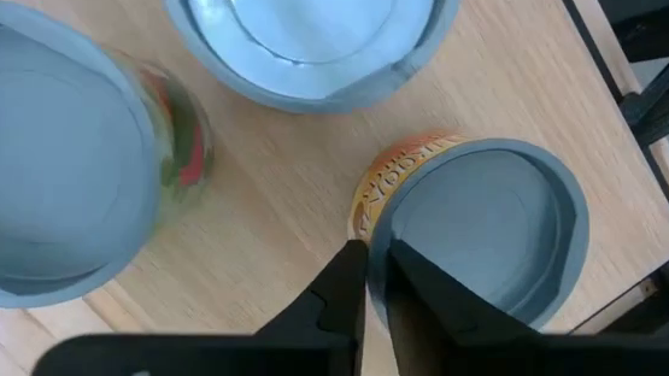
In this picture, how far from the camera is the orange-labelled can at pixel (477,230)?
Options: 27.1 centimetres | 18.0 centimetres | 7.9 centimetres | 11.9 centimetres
11.9 centimetres
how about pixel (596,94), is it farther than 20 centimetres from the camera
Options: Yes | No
No
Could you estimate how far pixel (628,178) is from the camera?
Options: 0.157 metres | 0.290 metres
0.157 metres
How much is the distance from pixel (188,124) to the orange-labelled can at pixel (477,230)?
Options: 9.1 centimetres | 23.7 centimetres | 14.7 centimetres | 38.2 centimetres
9.1 centimetres
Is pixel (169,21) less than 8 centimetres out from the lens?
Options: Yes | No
No
